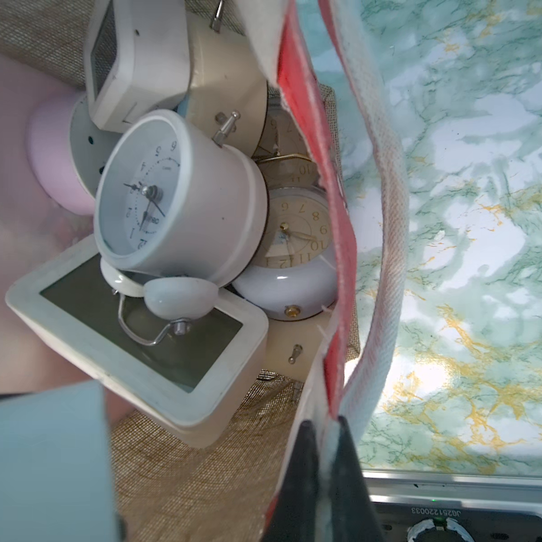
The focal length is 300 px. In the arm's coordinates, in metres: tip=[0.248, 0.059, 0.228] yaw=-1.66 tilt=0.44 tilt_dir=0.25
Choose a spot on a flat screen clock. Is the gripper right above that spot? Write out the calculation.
Flat screen clock: pixel (140, 328)
Where the gripper would land: (338, 308)
Gap right in the image ≈ -0.102 m
Gap up in the image ≈ 0.015 m (measured in the arm's xy plane; from this camera angle, the point appears below the landing spot)
Image right, in the arm's axes = (cos(yaw), sin(yaw)) = (cos(-1.66), sin(-1.66)) = (-0.089, -0.996)
Image up, in the arm's axes = (-sin(yaw), cos(yaw)) = (0.996, -0.089)
Move = gap right × image right + gap up × image up = -0.102 × (-0.089, -0.996) + 0.015 × (0.996, -0.089) = (0.024, 0.100) m
Goal = tip + move = (0.248, 0.059) + (0.024, 0.100) = (0.272, 0.159) m
Length of the move = √(0.024² + 0.100²) = 0.103 m
Lined up (within 0.02 m)? 0.103 ≥ 0.02, so no
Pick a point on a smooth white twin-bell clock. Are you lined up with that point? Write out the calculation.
Smooth white twin-bell clock: pixel (177, 196)
Where the gripper would land: (338, 308)
Gap right in the image ≈ -0.065 m
Gap up in the image ≈ 0.078 m
Image right, in the arm's axes = (cos(yaw), sin(yaw)) = (cos(-1.66), sin(-1.66)) = (-0.089, -0.996)
Image up, in the arm's axes = (-sin(yaw), cos(yaw)) = (0.996, -0.089)
Move = gap right × image right + gap up × image up = -0.065 × (-0.089, -0.996) + 0.078 × (0.996, -0.089) = (0.083, 0.058) m
Goal = tip + move = (0.248, 0.059) + (0.083, 0.058) = (0.331, 0.117) m
Length of the move = √(0.083² + 0.058²) = 0.101 m
Lined up (within 0.02 m)? 0.101 ≥ 0.02, so no
